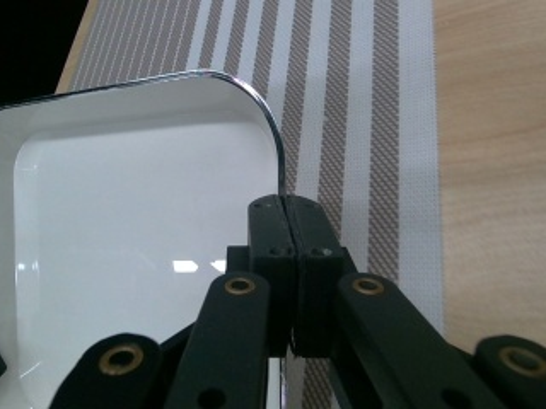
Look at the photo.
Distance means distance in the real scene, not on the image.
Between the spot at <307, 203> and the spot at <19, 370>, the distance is 17 centimeters.
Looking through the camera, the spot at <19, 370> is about 17 centimeters away.
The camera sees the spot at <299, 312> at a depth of 8 centimeters.
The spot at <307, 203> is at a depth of 10 centimeters.
